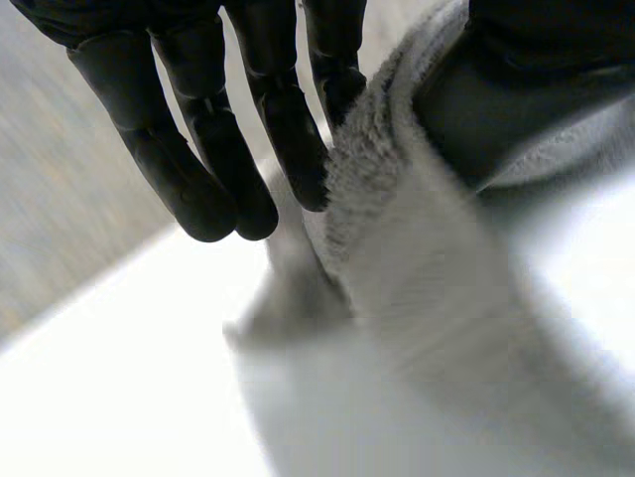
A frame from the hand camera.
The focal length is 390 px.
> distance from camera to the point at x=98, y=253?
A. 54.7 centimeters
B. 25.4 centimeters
A. 54.7 centimeters
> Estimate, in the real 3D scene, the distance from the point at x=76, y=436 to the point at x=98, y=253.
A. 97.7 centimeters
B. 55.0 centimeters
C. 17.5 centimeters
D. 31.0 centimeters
D. 31.0 centimeters
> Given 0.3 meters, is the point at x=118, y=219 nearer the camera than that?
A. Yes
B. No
B. No
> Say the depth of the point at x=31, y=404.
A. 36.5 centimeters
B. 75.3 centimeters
A. 36.5 centimeters
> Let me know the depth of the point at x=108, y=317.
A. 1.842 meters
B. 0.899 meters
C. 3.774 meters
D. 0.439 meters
D. 0.439 meters
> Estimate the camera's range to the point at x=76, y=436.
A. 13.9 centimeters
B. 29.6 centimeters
B. 29.6 centimeters
